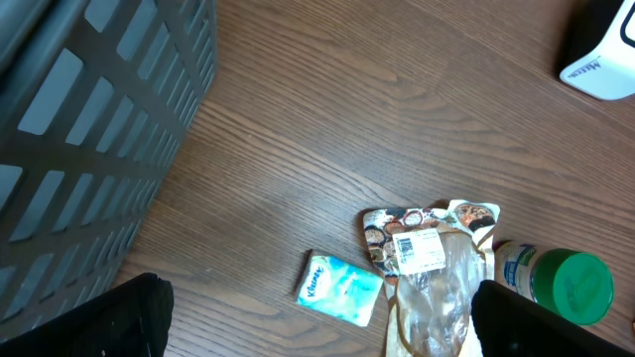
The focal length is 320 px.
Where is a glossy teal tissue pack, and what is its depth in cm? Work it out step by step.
Position in the image: (338, 288)
Edges: (303, 275), (374, 301)
Apparent size = √((374 − 303)² + (301 − 275)²) = 76 px
Physical size ≈ 7.5 cm
Depth = focal length × physical size ÷ apparent size = 320 × 7.5 ÷ 76 = 31.6 cm
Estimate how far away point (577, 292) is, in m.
0.29
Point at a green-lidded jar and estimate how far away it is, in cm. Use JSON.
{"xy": [561, 277], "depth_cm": 28.9}
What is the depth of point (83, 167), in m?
0.14
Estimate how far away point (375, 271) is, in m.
0.35
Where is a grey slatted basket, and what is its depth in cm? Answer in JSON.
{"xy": [109, 60], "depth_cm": 11.9}
